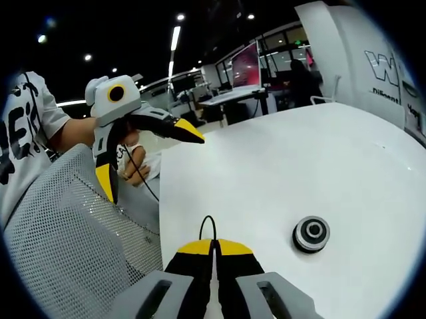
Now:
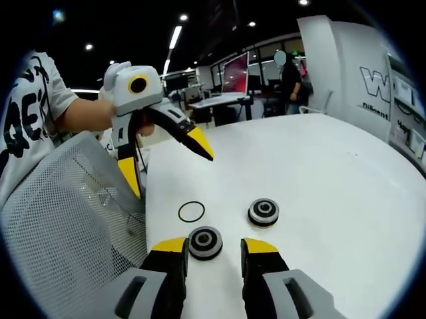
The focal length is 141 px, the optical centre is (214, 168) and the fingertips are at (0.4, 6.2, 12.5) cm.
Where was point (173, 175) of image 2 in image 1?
[186, 180]
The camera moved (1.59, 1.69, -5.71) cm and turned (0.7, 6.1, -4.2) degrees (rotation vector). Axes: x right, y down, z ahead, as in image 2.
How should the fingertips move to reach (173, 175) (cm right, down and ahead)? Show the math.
Same point in image 1: (186, 180)
Lens distortion: small
With the camera's turn undone = (186, 180) rotated by (-0.7, -6.1, 4.2) degrees = (169, 179)
Parallax in x = 169 - 173 = -4 px, too small to triangulate
Depth by eye ≈ 31.2 cm
Right of the camera ≈ -9.4 cm
Down from the camera ≈ 1.6 cm
Offset = (right, down, depth) - fingertips = (-9.4, 1.6, 31.2) - (0.4, 6.2, 12.5) = (-9.8, -4.6, 18.7) cm
Would the fingertips close on that exact spot? no
